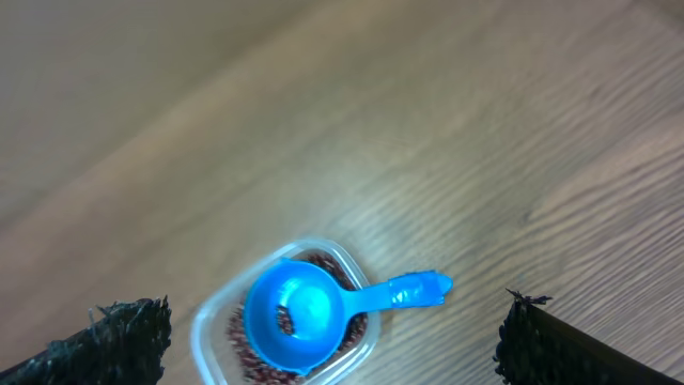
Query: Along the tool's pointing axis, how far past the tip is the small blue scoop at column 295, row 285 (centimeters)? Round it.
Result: 19 centimeters from the fingertips.
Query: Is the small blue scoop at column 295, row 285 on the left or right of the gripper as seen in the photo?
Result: The small blue scoop at column 295, row 285? left.
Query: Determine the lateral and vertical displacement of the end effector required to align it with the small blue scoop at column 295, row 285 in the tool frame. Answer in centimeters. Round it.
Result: Go 4 centimeters to the left and 15 centimeters down.
